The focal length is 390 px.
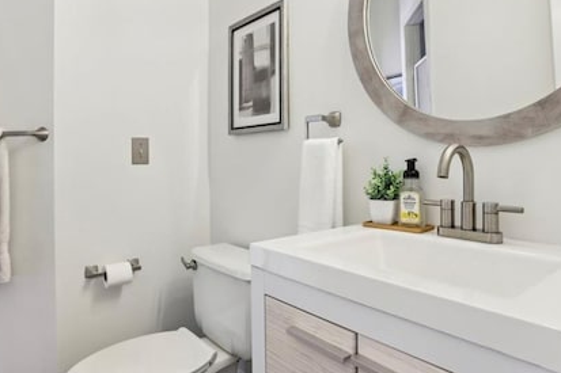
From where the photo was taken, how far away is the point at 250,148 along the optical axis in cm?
172

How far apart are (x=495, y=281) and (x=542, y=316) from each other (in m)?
0.39

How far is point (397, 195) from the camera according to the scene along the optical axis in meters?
1.13

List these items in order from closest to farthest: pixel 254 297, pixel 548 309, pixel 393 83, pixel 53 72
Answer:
pixel 548 309, pixel 254 297, pixel 393 83, pixel 53 72

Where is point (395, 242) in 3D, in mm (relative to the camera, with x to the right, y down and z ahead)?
(309, 149, 1047)

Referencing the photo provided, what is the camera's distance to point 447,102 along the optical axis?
1078mm

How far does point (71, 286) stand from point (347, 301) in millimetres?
1296

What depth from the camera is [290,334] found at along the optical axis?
853 mm

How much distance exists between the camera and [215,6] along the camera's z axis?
1.92m

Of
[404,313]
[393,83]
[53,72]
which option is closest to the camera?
[404,313]

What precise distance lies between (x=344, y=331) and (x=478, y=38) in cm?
83

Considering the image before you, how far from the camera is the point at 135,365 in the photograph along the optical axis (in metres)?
1.26

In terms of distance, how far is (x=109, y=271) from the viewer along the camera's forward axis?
62.5 inches

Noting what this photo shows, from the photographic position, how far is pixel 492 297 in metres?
0.57

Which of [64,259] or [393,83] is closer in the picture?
[393,83]

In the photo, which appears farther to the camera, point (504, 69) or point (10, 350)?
point (10, 350)

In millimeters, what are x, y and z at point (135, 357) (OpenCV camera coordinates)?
(-495, 582, 1315)

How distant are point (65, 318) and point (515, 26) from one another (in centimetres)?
181

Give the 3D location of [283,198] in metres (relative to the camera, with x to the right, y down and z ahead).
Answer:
(0.01, 0.05, 1.57)

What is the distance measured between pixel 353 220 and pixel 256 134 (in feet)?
2.00

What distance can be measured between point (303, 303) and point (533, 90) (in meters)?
0.74

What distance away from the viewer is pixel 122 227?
66.8 inches
